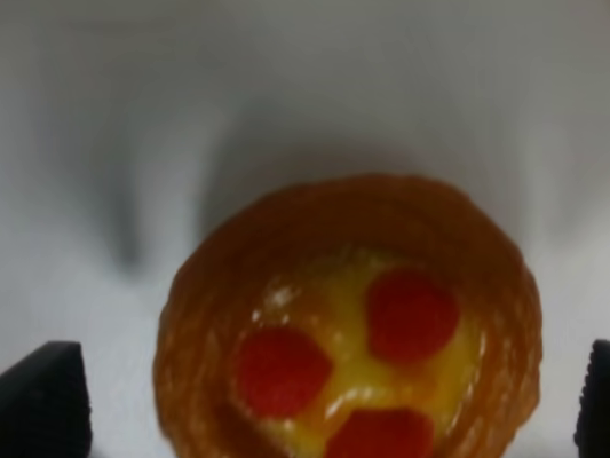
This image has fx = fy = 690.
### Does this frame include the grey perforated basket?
no

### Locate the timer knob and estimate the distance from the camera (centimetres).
timer knob not visible

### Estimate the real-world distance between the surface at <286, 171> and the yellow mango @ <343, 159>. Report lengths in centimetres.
not in frame

